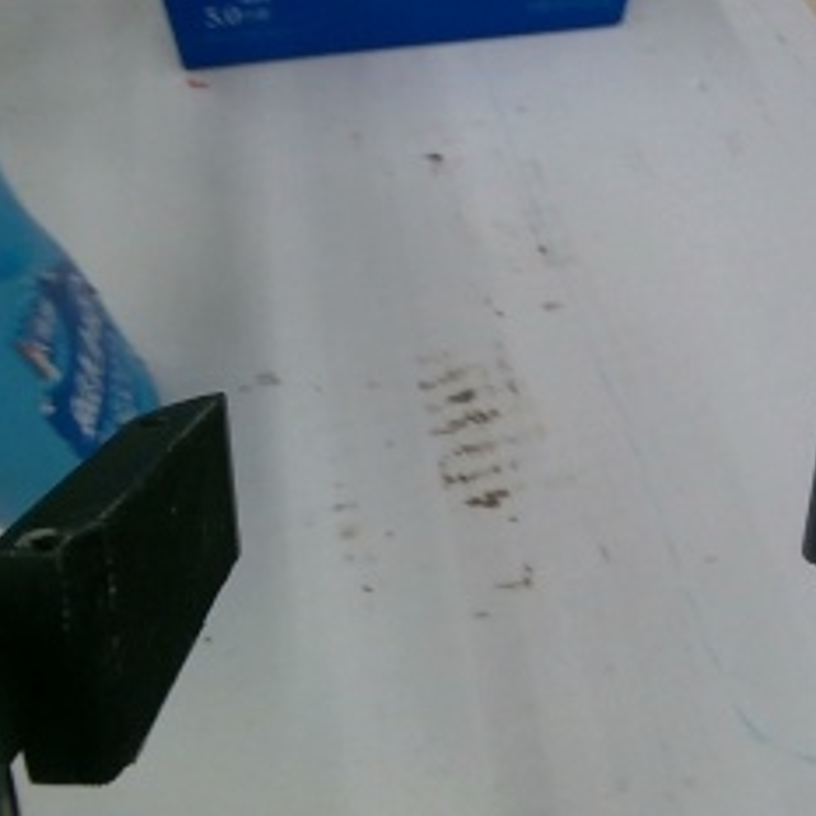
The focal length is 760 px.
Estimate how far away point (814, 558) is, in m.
0.10
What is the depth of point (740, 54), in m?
0.42
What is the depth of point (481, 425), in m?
0.31
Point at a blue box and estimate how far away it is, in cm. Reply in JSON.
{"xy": [243, 19], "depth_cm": 38.2}
